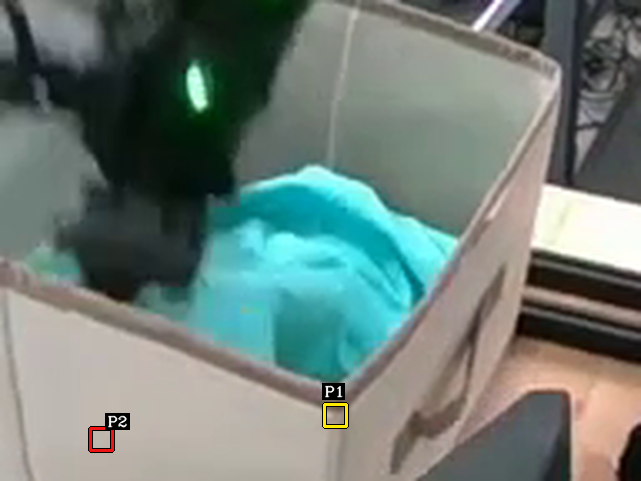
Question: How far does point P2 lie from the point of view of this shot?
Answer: ~18.9 inches

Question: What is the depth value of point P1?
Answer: ~16.1 inches

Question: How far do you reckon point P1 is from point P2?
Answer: ~4.6 inches

